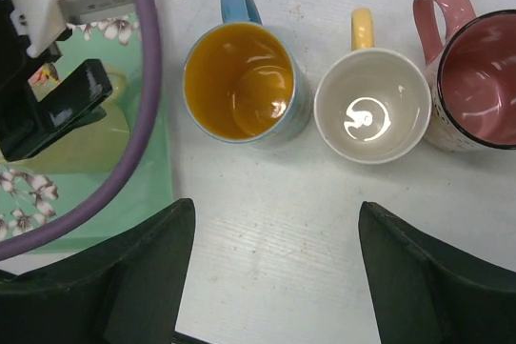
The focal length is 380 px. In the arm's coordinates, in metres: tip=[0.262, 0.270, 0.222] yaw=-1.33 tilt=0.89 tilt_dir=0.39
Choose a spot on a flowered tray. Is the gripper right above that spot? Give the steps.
Flowered tray: pixel (20, 200)
Where the gripper would land: (321, 183)
Error right in the image ~ -0.336 m
Error up in the image ~ -0.023 m
Image right, in the arm's axes = (cos(yaw), sin(yaw)) = (cos(-1.33), sin(-1.33)) = (0.238, -0.971)
Image up, in the arm's axes = (-sin(yaw), cos(yaw)) = (0.971, 0.238)
Move = error right * image right + error up * image up = -0.336 * (0.238, -0.971) + (-0.023) * (0.971, 0.238) = (-0.102, 0.321) m
Goal = tip + move = (0.262, 0.270) + (-0.102, 0.321) = (0.160, 0.591) m
Length of the move = sqrt((-0.102)**2 + 0.321**2) = 0.337 m
Lined up (within 0.02 m)? 0.337 >= 0.02, so no
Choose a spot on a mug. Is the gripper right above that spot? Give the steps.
Mug: pixel (373, 98)
Where the gripper would land: (321, 183)
Error right in the image ~ 0.050 m
Error up in the image ~ 0.080 m
Image right, in the arm's axes = (cos(yaw), sin(yaw)) = (cos(-1.33), sin(-1.33)) = (0.238, -0.971)
Image up, in the arm's axes = (-sin(yaw), cos(yaw)) = (0.971, 0.238)
Move = error right * image right + error up * image up = 0.050 * (0.238, -0.971) + 0.080 * (0.971, 0.238) = (0.090, -0.030) m
Goal = tip + move = (0.262, 0.270) + (0.090, -0.030) = (0.352, 0.240) m
Length of the move = sqrt(0.090**2 + (-0.030)**2) = 0.095 m
Lined up (within 0.02 m)? 0.095 >= 0.02, so no
